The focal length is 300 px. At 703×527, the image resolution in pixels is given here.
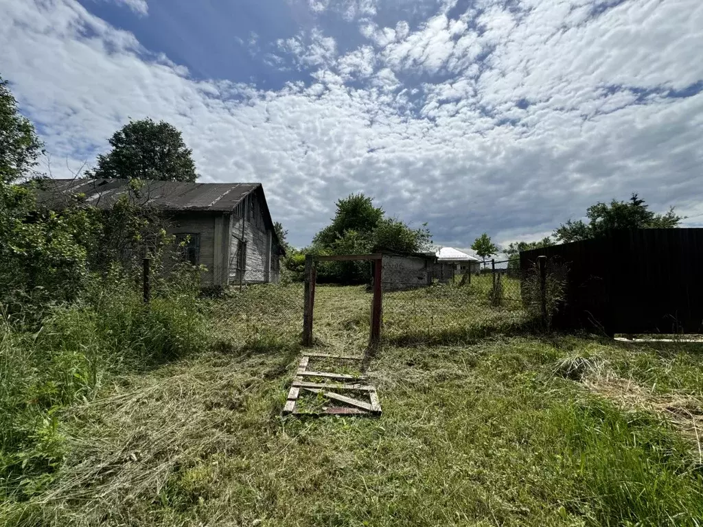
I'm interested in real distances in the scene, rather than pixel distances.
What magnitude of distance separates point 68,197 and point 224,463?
7.21 meters

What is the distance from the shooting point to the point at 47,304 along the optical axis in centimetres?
428

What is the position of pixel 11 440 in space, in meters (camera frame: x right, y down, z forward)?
(-2.75, 1.44, 2.45)

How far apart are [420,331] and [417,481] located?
3.87 m

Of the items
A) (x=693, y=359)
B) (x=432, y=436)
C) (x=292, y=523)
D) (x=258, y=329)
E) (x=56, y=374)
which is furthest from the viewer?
(x=258, y=329)

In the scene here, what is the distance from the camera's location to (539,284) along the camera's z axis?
20.6 ft

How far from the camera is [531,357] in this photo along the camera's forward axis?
4.75 metres

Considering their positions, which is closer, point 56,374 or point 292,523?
point 292,523

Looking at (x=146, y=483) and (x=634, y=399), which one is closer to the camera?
(x=146, y=483)

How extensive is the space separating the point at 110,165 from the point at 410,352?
34.3 meters

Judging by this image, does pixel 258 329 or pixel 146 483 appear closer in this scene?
pixel 146 483

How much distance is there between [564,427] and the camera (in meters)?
2.73

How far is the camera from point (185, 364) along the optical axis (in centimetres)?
457

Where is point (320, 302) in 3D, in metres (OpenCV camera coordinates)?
(-1.18, 1.50, 11.71)

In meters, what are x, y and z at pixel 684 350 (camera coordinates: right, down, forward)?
(5.26, 1.37, 4.78)

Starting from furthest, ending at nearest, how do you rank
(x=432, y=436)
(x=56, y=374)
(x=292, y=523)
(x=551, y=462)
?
(x=56, y=374) > (x=432, y=436) > (x=551, y=462) > (x=292, y=523)

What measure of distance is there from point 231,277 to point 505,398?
1047cm

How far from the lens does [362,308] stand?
892 cm

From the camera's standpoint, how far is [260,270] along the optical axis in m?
15.2

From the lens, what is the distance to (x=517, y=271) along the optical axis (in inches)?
339

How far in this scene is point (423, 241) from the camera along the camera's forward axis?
21219 mm

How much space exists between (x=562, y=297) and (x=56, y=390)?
7912mm

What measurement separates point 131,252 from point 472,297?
978 centimetres
